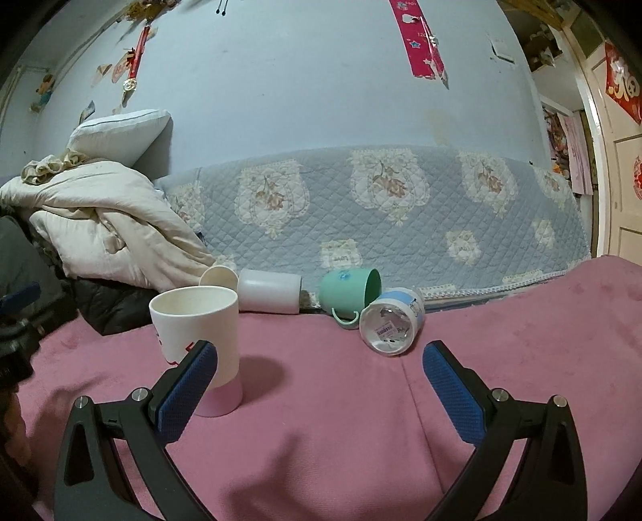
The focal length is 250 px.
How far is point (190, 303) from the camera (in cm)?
21.1
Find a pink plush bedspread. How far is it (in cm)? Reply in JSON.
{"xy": [337, 429], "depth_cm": 18.6}
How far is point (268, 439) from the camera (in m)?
0.169
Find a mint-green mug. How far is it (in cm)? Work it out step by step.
Pixel: (346, 291)
Edge pixels: (331, 315), (364, 268)
Size in pixels = sqrt((364 - 331)**2 + (315 - 268)**2) = 57 px
True size ~ 9.5 cm
Depth = focal length * true size / size in pixels = 250 * 9.5 / 57 = 41.7 cm
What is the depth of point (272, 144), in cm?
64.8
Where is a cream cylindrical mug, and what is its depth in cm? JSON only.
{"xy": [177, 324], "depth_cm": 15.3}
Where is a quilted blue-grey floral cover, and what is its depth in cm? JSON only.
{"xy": [446, 223], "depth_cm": 52.6}
